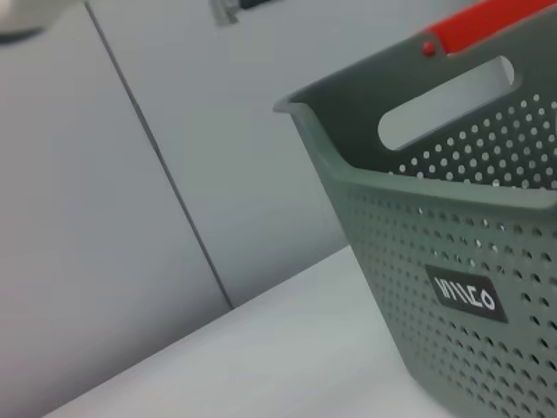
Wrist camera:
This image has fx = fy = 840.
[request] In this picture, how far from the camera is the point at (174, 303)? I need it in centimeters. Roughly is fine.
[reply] About 84 cm from the camera.
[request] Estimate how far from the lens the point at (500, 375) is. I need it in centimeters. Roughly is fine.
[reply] The point at (500, 375) sits about 38 cm away.
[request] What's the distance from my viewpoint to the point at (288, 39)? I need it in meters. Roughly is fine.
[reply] About 0.83 m from the camera.
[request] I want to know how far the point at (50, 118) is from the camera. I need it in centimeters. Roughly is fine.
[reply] 78 cm or so.
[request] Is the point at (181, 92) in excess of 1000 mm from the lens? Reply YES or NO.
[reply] NO
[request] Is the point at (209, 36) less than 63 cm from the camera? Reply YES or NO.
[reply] NO
